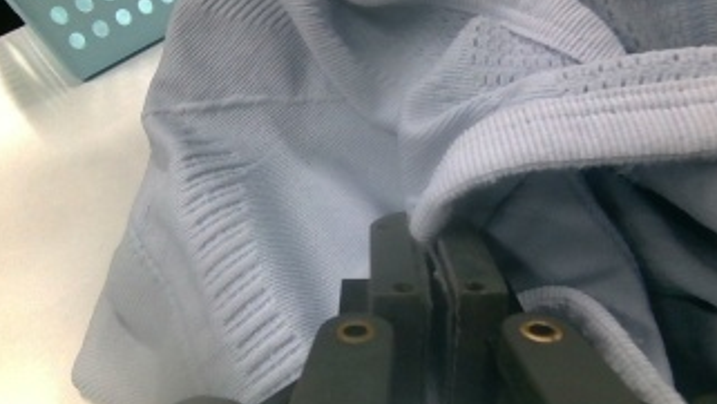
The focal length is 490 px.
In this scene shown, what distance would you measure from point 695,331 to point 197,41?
132mm

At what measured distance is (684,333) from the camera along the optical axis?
8.8cm

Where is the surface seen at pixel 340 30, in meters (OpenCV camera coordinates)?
(-0.005, -0.045, 0.130)

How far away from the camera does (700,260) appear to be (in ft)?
0.277

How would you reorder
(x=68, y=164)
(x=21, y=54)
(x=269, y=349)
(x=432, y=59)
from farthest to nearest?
(x=21, y=54) > (x=68, y=164) > (x=432, y=59) > (x=269, y=349)

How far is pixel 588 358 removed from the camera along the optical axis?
0.060m

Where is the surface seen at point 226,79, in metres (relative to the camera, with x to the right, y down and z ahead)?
(-0.037, -0.034, 0.138)

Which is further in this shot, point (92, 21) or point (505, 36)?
point (92, 21)

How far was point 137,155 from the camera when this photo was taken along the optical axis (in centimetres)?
23.5

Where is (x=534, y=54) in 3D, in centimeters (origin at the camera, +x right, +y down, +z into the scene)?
(3.5, -2.9, 9.5)

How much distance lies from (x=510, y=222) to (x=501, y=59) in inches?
1.29

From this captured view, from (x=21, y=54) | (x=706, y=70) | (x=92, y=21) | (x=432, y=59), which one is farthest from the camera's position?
(x=21, y=54)

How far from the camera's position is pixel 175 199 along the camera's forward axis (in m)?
0.123

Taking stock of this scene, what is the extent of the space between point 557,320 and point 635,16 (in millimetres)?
79

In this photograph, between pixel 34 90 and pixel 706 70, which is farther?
pixel 34 90

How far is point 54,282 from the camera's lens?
0.620ft

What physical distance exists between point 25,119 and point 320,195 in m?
0.243

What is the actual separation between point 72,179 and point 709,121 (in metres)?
0.250

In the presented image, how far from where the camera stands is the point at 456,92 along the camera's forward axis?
0.104 metres

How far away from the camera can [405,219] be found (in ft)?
0.338

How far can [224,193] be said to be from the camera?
12.7cm

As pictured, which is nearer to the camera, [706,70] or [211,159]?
[706,70]

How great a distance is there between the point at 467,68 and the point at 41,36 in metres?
0.277
